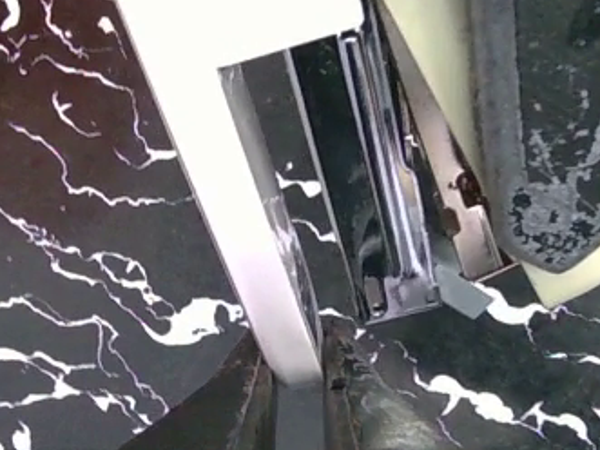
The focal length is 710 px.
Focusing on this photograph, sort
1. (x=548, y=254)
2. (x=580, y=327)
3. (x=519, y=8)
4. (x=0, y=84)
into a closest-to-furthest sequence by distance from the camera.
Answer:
1. (x=519, y=8)
2. (x=548, y=254)
3. (x=580, y=327)
4. (x=0, y=84)

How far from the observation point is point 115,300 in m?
0.285

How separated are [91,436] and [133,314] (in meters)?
0.057

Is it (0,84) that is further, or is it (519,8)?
(0,84)

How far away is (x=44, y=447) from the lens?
0.987 ft

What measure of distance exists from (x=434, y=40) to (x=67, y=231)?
0.236 metres

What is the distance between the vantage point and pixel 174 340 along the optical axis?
276mm

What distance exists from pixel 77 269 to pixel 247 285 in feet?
0.645

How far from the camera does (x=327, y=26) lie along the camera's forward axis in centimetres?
8.7

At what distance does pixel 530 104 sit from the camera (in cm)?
8.3

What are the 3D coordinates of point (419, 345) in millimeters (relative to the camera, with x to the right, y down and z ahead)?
(41, 42, 243)

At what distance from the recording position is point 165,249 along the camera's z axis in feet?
0.907

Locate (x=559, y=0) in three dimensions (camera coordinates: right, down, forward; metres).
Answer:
(0.027, -0.024, 0.075)

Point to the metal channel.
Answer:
[387, 205]

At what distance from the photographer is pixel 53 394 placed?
0.978ft

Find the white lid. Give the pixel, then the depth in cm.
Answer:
(178,42), 9.1 cm

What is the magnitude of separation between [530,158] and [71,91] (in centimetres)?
24.0

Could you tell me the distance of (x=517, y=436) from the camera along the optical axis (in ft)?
0.761

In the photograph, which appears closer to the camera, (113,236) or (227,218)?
(227,218)
